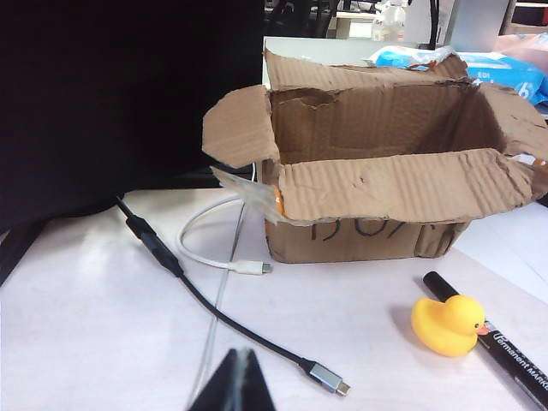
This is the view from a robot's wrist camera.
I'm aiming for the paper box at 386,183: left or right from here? Right
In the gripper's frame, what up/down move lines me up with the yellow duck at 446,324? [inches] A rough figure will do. Down by 5 in
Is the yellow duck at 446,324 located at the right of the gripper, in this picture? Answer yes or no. Yes
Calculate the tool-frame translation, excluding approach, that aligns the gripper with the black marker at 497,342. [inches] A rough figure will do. Right by 6 in, down by 6 in
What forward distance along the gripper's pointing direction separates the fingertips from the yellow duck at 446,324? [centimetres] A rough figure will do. 14 cm
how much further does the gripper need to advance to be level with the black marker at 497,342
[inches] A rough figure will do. 5 in
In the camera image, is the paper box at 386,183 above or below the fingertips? Above
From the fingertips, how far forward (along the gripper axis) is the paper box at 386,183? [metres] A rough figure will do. 0.18 m
